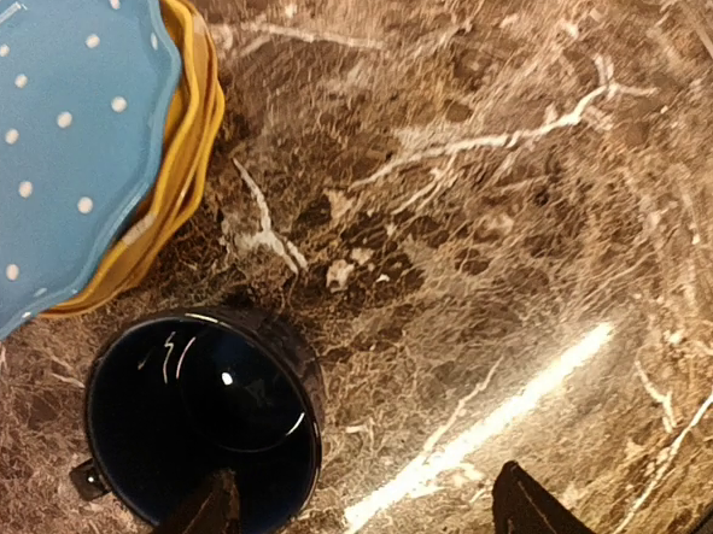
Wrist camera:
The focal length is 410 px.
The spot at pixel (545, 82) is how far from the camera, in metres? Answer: 0.217m
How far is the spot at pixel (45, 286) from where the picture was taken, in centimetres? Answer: 14.1cm
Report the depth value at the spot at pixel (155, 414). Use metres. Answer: 0.162m
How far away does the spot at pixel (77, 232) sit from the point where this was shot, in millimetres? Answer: 148mm
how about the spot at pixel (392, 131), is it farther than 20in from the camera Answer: No
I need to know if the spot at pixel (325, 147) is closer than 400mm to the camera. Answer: Yes
